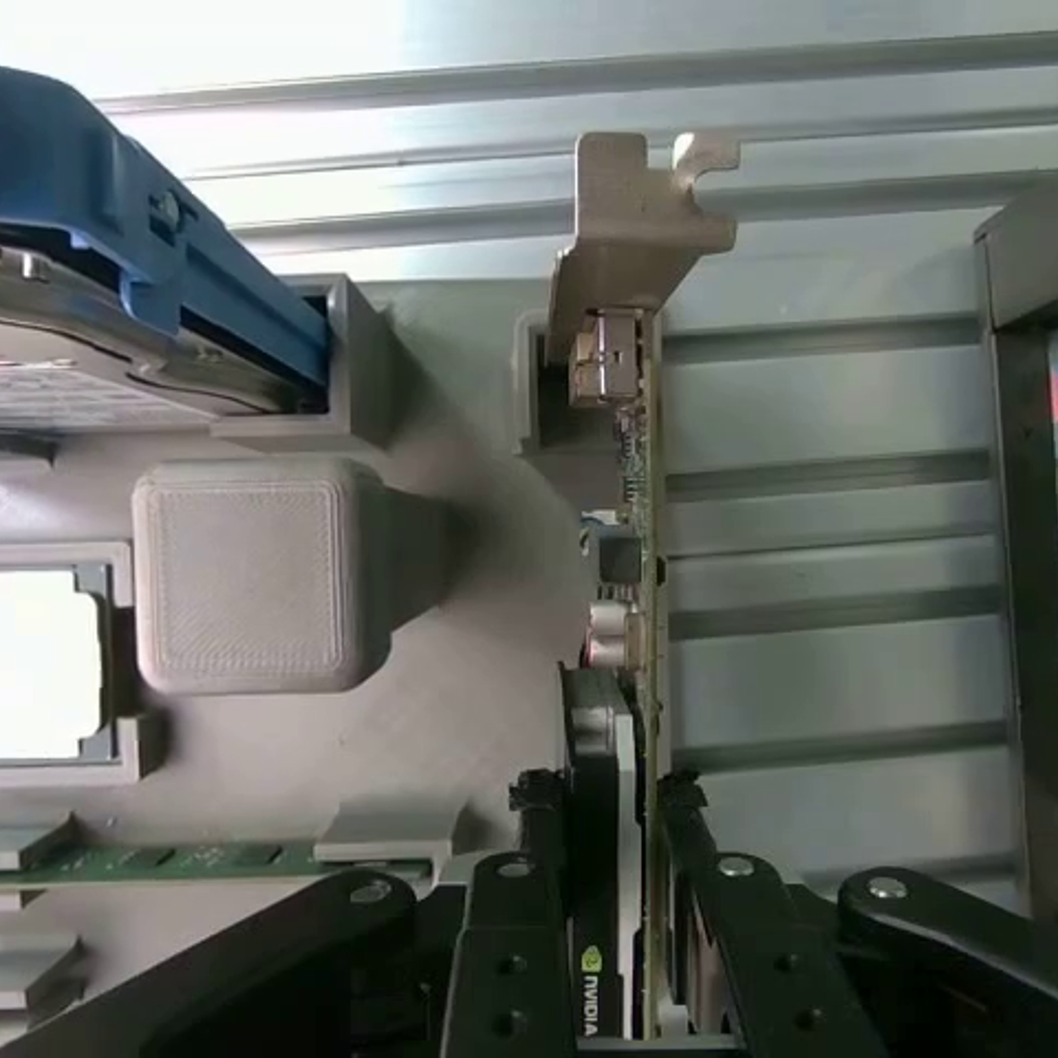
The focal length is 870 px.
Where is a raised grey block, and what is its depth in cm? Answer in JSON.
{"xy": [250, 574], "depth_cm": 10.4}
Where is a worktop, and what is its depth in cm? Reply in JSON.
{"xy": [823, 530], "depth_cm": 25.1}
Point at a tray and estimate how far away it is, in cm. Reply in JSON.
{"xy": [470, 640], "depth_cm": 24.6}
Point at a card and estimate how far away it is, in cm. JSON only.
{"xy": [620, 552], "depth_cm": 15.9}
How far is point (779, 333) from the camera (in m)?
0.250
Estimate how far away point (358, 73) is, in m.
0.248
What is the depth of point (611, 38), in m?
0.248
